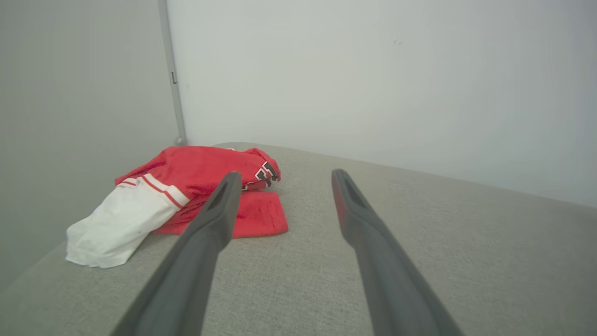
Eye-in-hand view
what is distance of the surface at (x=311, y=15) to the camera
588 mm, roughly.
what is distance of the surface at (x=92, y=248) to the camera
239 mm, roughly.
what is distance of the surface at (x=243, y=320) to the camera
202 mm, roughly.
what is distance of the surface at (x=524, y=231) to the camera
322 mm, roughly.
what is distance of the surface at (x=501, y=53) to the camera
513 mm, roughly.
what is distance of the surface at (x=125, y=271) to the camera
237 mm, roughly.
